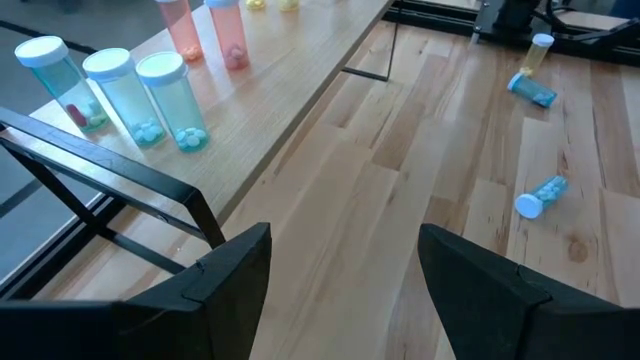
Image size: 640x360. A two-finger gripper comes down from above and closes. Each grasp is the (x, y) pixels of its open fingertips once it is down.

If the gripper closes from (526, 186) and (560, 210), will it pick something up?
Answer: Yes

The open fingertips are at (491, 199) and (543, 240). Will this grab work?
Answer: No

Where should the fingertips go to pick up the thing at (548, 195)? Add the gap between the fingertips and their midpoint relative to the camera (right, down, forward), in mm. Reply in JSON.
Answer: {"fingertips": [[523, 187], [558, 212]], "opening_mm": 42, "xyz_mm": [245, 19, 360]}

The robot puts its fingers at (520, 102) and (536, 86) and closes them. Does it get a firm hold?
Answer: Yes

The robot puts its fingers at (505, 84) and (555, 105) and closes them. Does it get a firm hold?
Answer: Yes

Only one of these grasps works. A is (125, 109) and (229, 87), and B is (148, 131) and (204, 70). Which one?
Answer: B

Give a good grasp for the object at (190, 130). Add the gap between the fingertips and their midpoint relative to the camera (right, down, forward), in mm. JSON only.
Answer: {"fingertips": [[112, 140], [198, 66]], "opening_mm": 83, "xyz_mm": [-106, -55, 211]}

